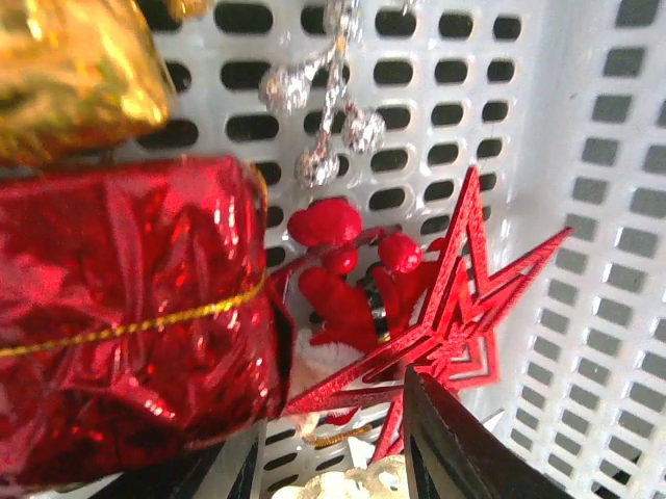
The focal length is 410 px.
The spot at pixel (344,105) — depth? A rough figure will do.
Looking through the camera, the spot at pixel (344,105) is about 8 cm away.
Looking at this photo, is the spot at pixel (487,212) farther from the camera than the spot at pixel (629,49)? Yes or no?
yes
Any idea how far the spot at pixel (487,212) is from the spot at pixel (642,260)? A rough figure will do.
A string stretched from the spot at pixel (487,212) to the spot at pixel (642,260) would measure 4 cm.
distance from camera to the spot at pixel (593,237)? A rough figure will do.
The spot at pixel (593,237) has a depth from the camera of 11 cm.
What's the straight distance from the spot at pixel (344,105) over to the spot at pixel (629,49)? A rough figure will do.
The spot at pixel (344,105) and the spot at pixel (629,49) sit about 7 cm from each other.
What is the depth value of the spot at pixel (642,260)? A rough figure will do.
The picture puts the spot at pixel (642,260) at a depth of 10 cm.
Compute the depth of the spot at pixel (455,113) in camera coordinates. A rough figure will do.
From the lens, the spot at pixel (455,113) is about 10 cm away.
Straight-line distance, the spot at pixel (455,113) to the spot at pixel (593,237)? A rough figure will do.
The vector from the spot at pixel (455,113) to the spot at pixel (593,237) has a length of 5 cm.
